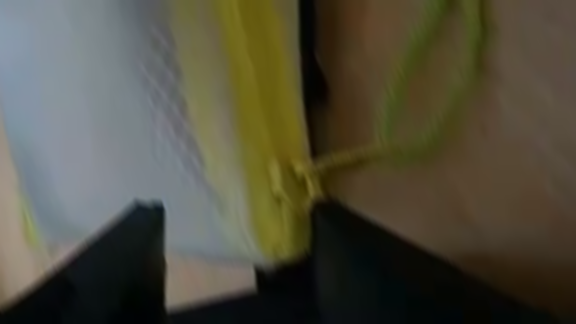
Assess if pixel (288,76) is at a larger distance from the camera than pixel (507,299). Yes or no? yes
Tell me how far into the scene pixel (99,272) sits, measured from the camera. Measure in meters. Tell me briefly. 0.071 m.
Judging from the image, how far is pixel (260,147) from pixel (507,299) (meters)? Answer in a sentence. My estimate is 0.068 m.
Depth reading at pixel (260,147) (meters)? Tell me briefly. Roughly 0.131 m.
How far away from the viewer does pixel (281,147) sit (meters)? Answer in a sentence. It's about 0.130 m away.
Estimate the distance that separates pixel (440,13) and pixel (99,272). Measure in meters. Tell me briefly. Around 0.074 m.
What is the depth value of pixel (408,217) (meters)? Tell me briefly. About 0.119 m.
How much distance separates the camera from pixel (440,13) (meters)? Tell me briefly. 0.108 m.
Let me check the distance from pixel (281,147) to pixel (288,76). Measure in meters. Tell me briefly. Straight line: 0.016 m.
